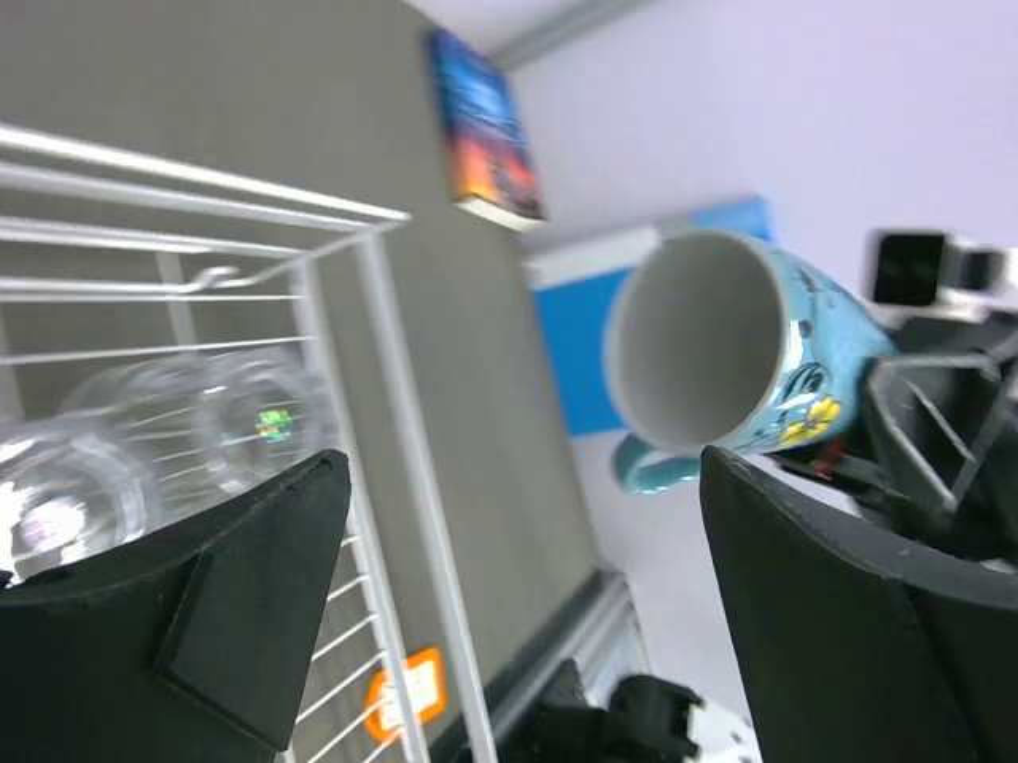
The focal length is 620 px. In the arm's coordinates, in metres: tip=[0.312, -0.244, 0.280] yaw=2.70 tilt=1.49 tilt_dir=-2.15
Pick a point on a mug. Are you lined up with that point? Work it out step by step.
Mug: at (740, 350)
Where the gripper would land if lowered vertically: (12, 589)
Offset right in the picture ≈ 0.092 m
Offset up in the picture ≈ 0.071 m
Picture right, in the arm's axes = (cos(yaw), sin(yaw)) = (cos(2.70), sin(2.70)) = (-0.904, 0.427)
Picture up, in the arm's axes = (-sin(yaw), cos(yaw)) = (-0.427, -0.904)
Move = offset right × picture right + offset up × picture up = 0.092 × (-0.904, 0.427) + 0.071 × (-0.427, -0.904) = (-0.113, -0.025) m
New position = tip + move = (0.312, -0.244) + (-0.113, -0.025) = (0.199, -0.269) m
Distance to move = √((-0.113)² + (-0.025)²) = 0.116 m
Lined up (within 0.02 m)? 0.116 ≥ 0.02, so no
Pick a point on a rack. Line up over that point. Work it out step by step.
Rack: at (213, 250)
Where the gripper would land if lowered vertically: (12, 589)
Offset right in the picture ≈ 0.015 m
Offset up in the picture ≈ 0.192 m
Picture right, in the arm's axes = (cos(yaw), sin(yaw)) = (cos(2.70), sin(2.70)) = (-0.904, 0.427)
Picture up, in the arm's axes = (-sin(yaw), cos(yaw)) = (-0.427, -0.904)
Move = offset right × picture right + offset up × picture up = 0.015 × (-0.904, 0.427) + 0.192 × (-0.427, -0.904) = (-0.096, -0.167) m
New position = tip + move = (0.312, -0.244) + (-0.096, -0.167) = (0.216, -0.411) m
Distance to move = √((-0.096)² + (-0.167)²) = 0.193 m
Lined up to begin with (within 0.02 m)? 0.193 ≥ 0.02, so no
